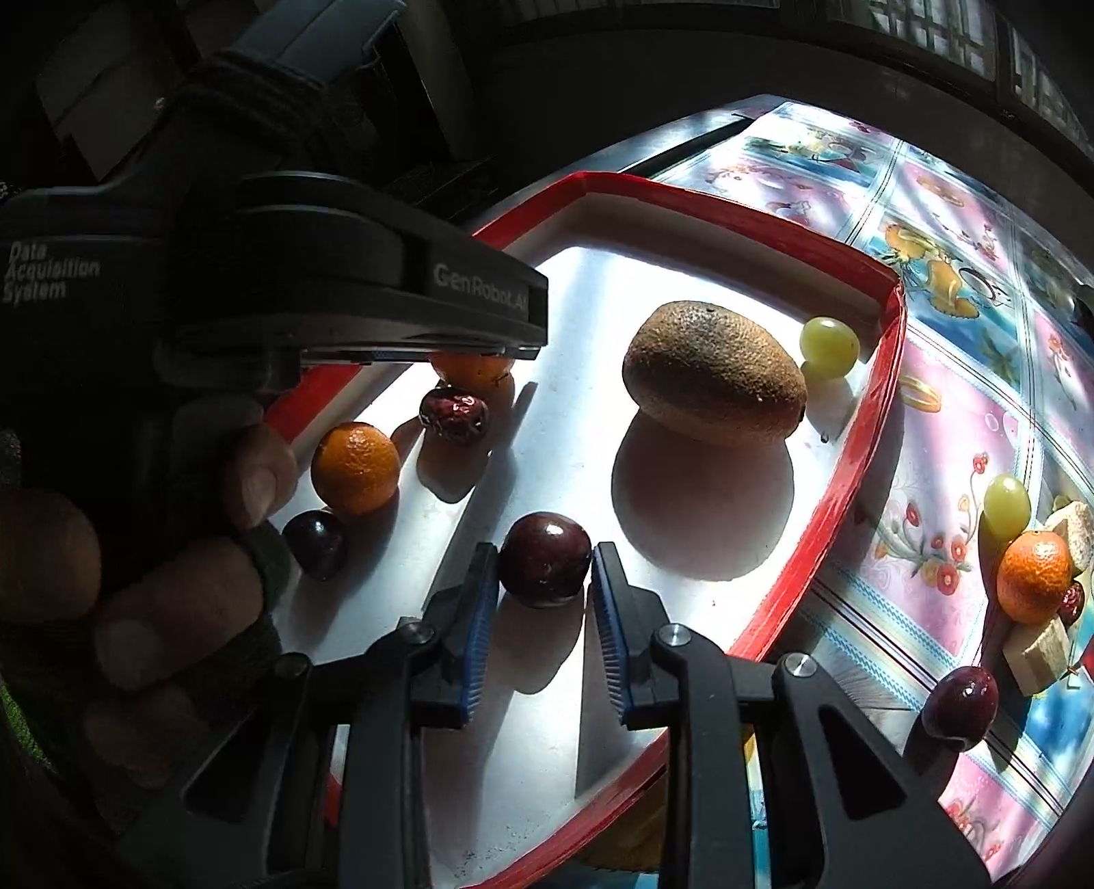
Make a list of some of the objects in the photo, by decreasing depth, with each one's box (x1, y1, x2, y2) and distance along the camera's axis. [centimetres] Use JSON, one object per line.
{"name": "dark purple grape", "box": [419, 386, 490, 446], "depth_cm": 15.2}
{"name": "small orange", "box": [310, 422, 401, 517], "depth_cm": 13.9}
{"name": "dark purple grape", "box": [282, 510, 347, 581], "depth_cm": 13.7}
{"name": "green grape", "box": [800, 317, 859, 379], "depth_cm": 13.1}
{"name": "red and white tray", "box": [267, 173, 905, 889], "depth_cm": 12.2}
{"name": "brown kiwi", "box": [622, 301, 807, 447], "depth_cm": 11.6}
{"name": "dark purple grape", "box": [498, 512, 591, 608], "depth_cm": 11.1}

